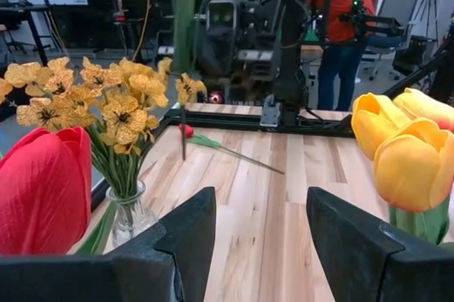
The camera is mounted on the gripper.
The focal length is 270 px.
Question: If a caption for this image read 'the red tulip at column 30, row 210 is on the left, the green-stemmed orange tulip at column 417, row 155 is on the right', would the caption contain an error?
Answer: no

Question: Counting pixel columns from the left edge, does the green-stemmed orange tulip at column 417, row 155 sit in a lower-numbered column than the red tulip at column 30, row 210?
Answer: no

